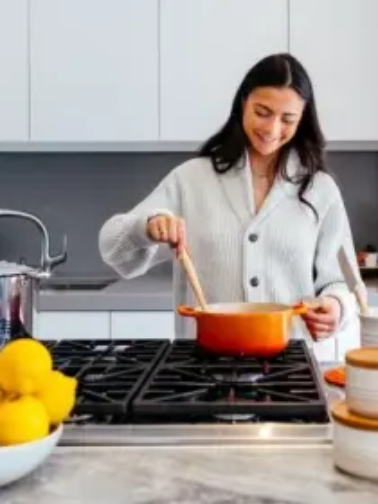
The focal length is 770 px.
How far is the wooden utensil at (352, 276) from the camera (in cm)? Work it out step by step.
Opposite edges: (342, 246), (366, 314)
Actual size ≈ 17.5 cm
Apparent size = √((366 − 342)² + (314 − 246)²) = 72 px
Depth = focal length × actual size ÷ apparent size = 770 × 17.5 ÷ 72 = 187.2 cm
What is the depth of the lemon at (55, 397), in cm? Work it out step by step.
Opposite edges: (76, 380), (50, 424)
Actual size ≈ 5.5 cm
Apparent size = √((76 − 50)² + (424 − 380)²) = 51 px
Depth = focal length × actual size ÷ apparent size = 770 × 5.5 ÷ 51 = 83.0 cm
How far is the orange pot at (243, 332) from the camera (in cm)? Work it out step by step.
Opposite edges: (177, 308), (303, 313)
Actual size ≈ 19.9 cm
Apparent size = √((303 − 177)² + (313 − 308)²) = 126 px
Depth = focal length × actual size ÷ apparent size = 770 × 19.9 ÷ 126 = 121.6 cm
